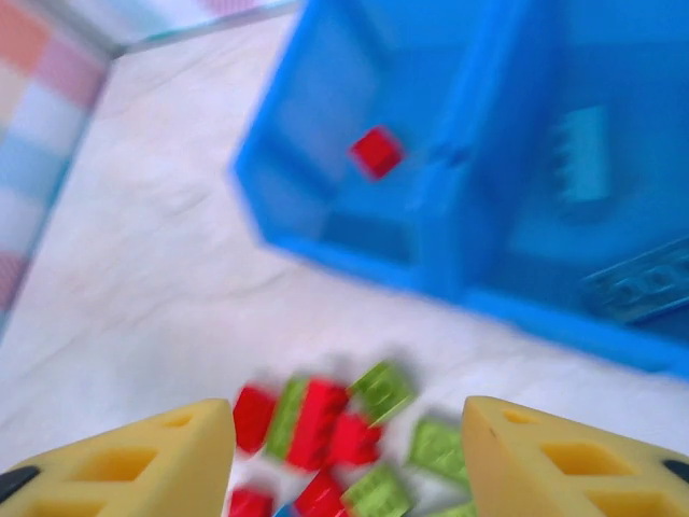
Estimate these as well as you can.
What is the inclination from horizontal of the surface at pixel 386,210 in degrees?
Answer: 1
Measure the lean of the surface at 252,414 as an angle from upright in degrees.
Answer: 81
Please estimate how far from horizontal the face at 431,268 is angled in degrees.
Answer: 60
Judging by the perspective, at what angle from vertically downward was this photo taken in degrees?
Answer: 33
